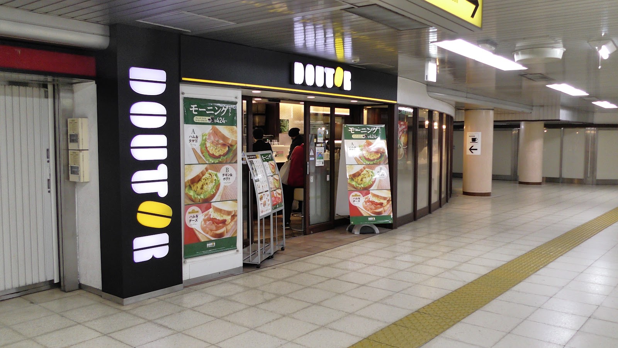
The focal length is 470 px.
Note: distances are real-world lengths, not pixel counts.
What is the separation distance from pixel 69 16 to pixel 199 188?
2.06 meters

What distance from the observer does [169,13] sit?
13.4 feet

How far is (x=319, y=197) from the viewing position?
8219 millimetres

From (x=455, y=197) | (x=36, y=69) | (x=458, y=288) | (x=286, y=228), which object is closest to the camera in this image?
(x=36, y=69)

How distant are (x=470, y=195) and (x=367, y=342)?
444 inches

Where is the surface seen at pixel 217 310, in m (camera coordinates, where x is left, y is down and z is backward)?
(0.86, 1.27, -4.41)

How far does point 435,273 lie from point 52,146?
455cm

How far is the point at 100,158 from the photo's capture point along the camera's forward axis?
470cm

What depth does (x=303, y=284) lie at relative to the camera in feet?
17.1

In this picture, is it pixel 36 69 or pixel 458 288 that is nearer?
pixel 36 69

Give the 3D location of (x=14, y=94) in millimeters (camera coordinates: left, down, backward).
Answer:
(2923, -793, -4684)

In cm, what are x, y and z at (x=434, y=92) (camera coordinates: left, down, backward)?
(-261, -168, -980)

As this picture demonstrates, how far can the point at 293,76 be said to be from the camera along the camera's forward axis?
6219 mm

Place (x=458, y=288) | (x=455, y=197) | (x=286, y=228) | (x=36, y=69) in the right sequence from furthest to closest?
(x=455, y=197)
(x=286, y=228)
(x=458, y=288)
(x=36, y=69)

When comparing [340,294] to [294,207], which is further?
[294,207]

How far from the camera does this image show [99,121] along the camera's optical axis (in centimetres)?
468

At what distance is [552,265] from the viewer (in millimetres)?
6156

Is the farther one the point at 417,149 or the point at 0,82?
the point at 417,149

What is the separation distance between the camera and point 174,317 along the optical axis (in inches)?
166

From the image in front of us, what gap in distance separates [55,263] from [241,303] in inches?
82.7

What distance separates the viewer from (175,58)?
484 centimetres

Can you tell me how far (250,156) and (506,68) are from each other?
172 inches

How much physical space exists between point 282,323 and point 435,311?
1.46 m
